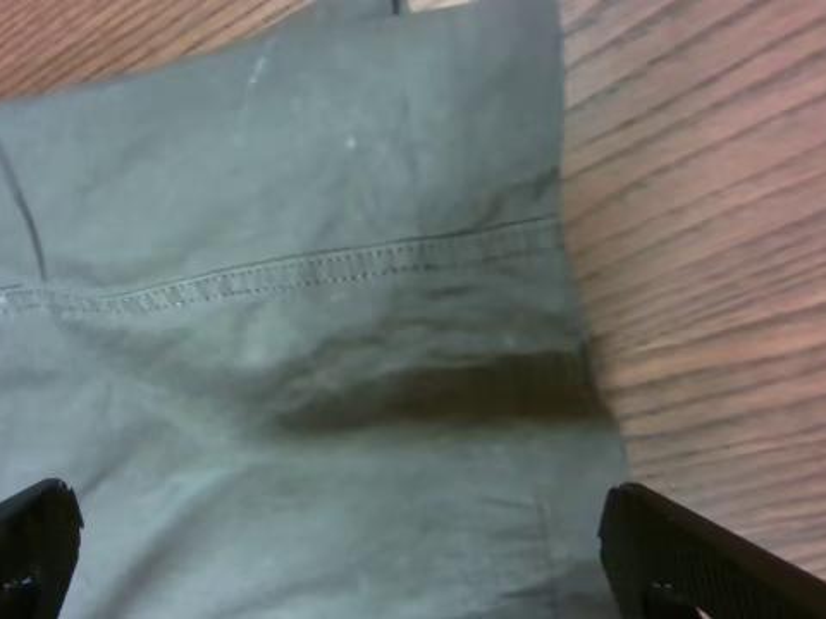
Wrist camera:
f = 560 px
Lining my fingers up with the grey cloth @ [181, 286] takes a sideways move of 6.1 cm left.
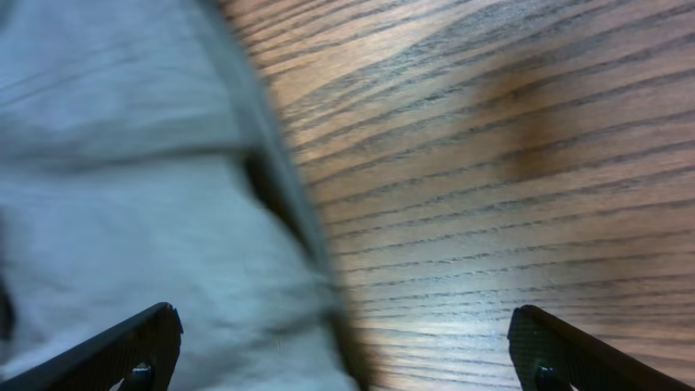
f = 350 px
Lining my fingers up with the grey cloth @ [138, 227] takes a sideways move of 11.5 cm left.
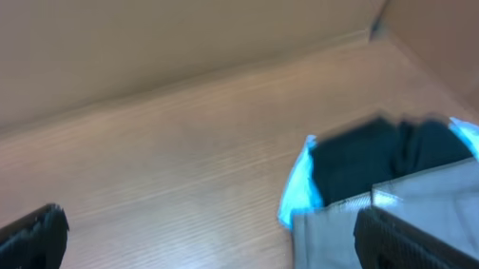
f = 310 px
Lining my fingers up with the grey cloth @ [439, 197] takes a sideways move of 23.5 cm right.
